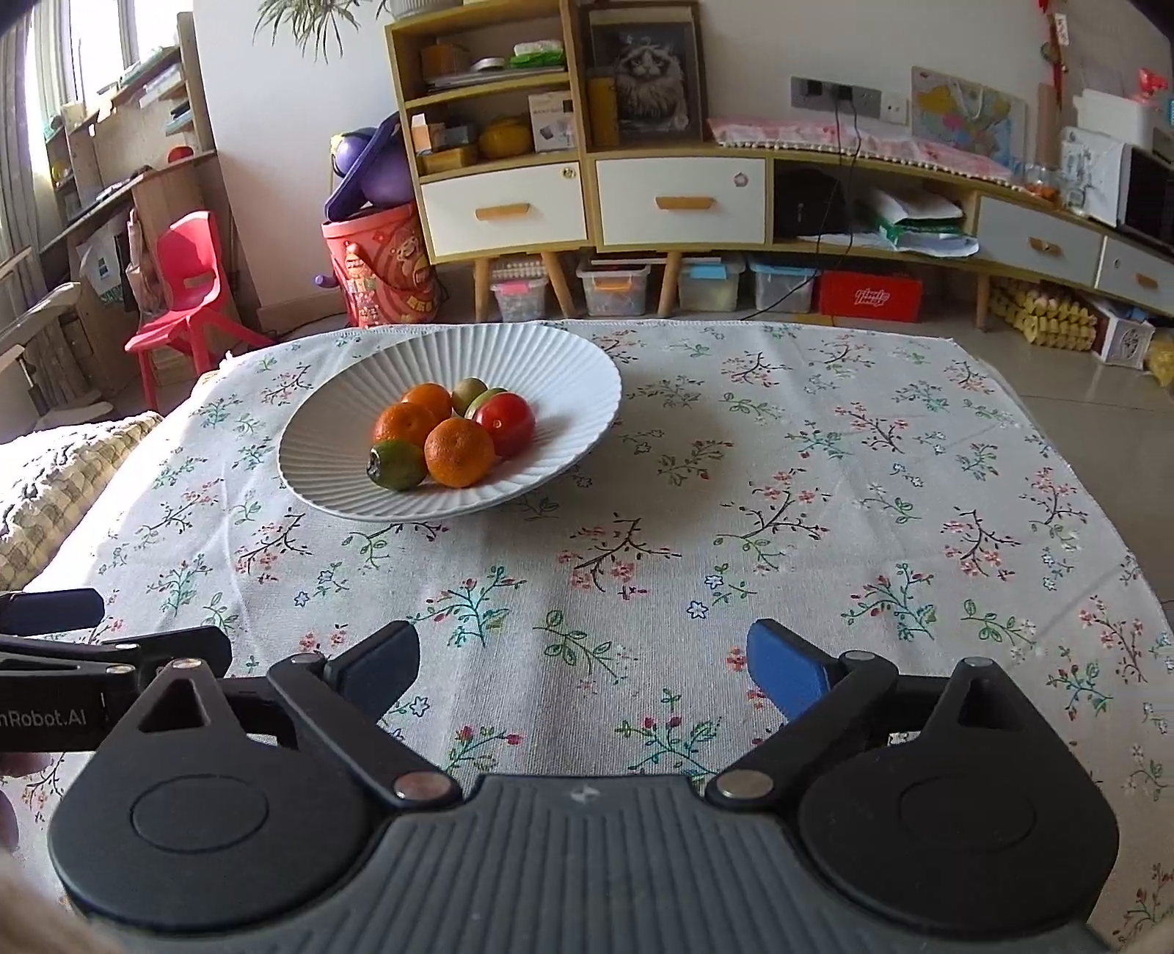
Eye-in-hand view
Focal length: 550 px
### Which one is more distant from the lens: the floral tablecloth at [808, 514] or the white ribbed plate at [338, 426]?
white ribbed plate

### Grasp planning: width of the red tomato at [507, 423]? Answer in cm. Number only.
2.6

